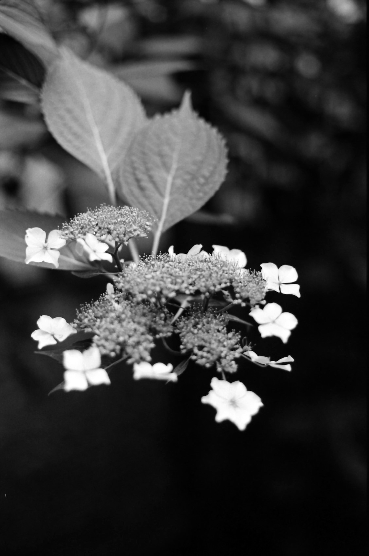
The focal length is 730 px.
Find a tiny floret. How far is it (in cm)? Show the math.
Pixel: (232, 402)
Endpoints: (211, 390), (254, 414)
Apparent size = √((254 - 211)² + (414 - 390)²) = 49 px
True size ≈ 2.2 cm
Depth = focal length × true size / apparent size = 730 × 2.2 / 49 = 32.8 cm
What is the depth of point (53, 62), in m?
0.481
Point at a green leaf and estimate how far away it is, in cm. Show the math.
Pixel: (90, 114)
Endpoints: (60, 51), (114, 199)
Apparent size = √((114 - 60)² + (199 - 51)²) = 158 px
True size ≈ 10.4 cm
Depth = focal length × true size / apparent size = 730 × 10.4 / 158 = 48.1 cm
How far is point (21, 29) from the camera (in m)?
0.428
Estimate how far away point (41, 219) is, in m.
0.435
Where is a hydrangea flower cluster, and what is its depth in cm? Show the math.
Pixel: (163, 310)
Endpoints: (25, 261), (292, 358)
Apparent size = √((292 - 25)² + (358 - 261)²) = 284 px
True size ≈ 13.7 cm
Depth = focal length × true size / apparent size = 730 × 13.7 / 284 = 35.2 cm
